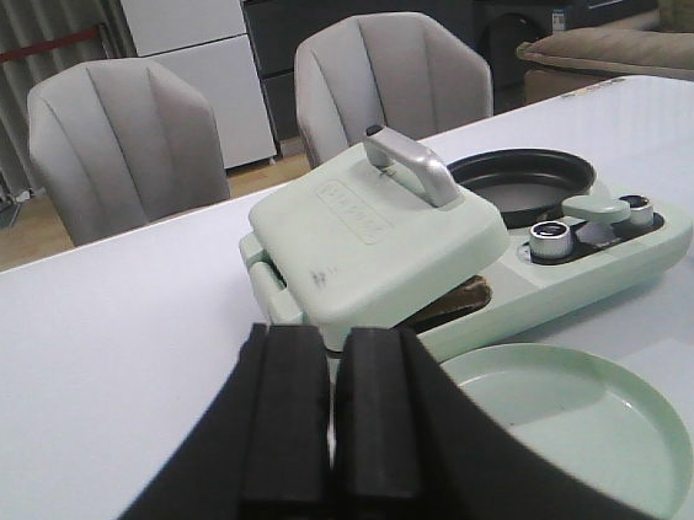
Q1. More than 100 centimeters between the camera and the point at column 97, row 387?
A1. No

Q2. More than 90 centimeters between the camera and the point at column 23, row 516?
A2. No

Q3. More than 100 centimeters between the camera and the point at column 91, row 375?
A3. No

